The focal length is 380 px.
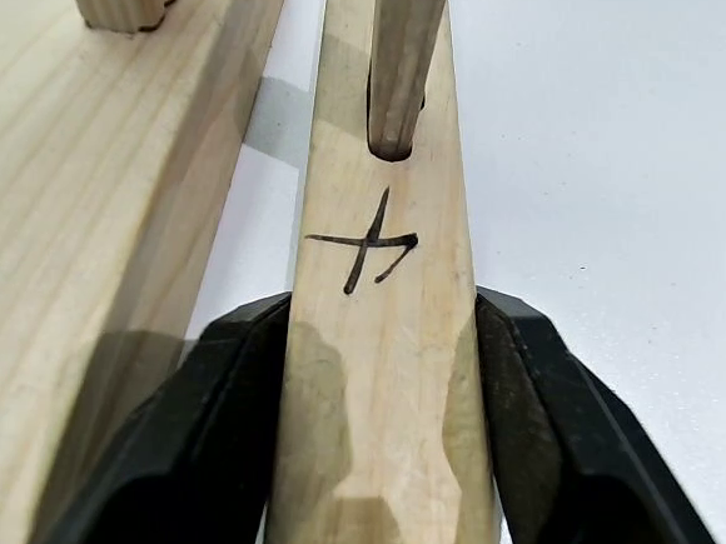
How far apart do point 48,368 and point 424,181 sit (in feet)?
0.30

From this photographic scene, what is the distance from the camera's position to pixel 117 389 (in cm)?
7.5

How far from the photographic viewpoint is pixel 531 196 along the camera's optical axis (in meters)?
0.13

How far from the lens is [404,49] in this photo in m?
0.08

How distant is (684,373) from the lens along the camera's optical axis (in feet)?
0.34

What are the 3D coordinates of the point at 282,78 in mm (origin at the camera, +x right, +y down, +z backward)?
(-32, -78, -155)

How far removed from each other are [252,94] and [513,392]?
13.5 cm

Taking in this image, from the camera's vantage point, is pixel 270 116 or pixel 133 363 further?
pixel 270 116

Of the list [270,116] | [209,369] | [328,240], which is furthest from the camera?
[270,116]

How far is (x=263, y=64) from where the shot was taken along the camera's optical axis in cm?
15.4

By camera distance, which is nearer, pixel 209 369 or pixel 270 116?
pixel 209 369

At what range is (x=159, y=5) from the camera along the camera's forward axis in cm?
11.6

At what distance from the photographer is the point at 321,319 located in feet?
0.27

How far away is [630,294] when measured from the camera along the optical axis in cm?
11.4

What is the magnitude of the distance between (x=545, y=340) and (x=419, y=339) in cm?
2.5

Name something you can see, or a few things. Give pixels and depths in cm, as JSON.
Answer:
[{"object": "marked leg", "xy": [382, 210], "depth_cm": 9.8}]

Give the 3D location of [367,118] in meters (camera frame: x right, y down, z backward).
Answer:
(0.001, -0.044, -0.109)

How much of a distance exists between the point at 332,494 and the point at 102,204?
80 mm
